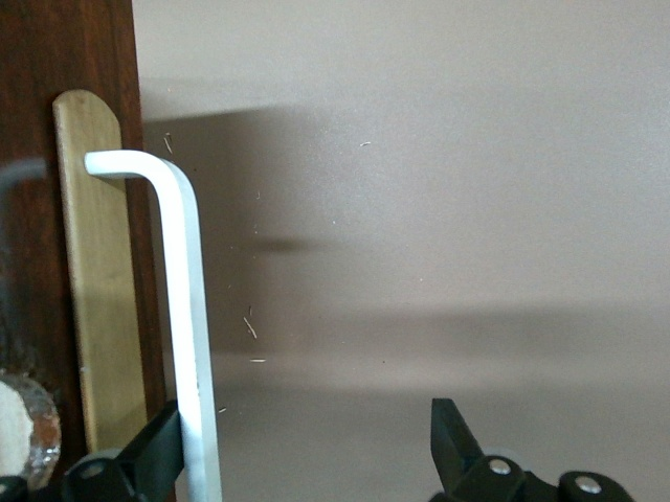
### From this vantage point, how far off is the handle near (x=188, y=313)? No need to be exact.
5 inches

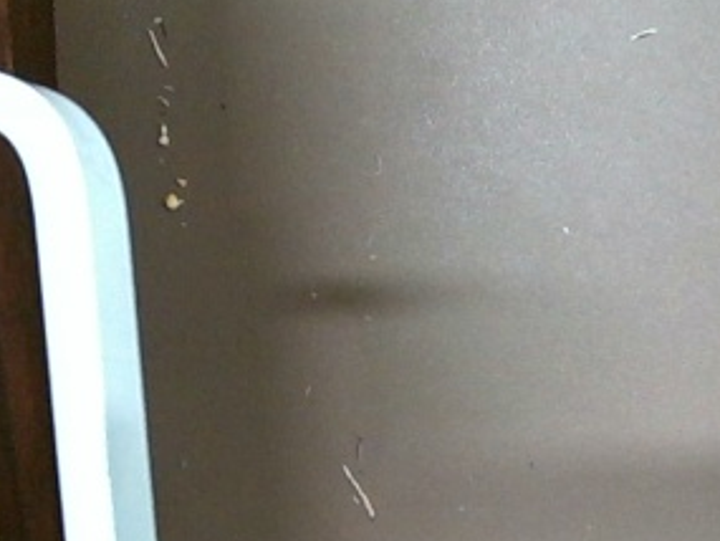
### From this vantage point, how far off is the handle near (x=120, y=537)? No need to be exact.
5 inches

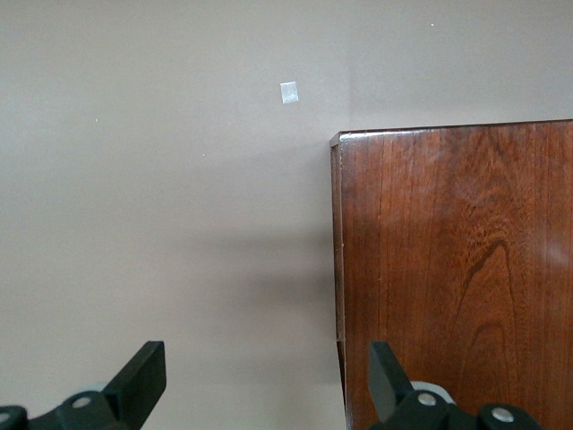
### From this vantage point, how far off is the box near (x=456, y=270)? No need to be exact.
14 inches

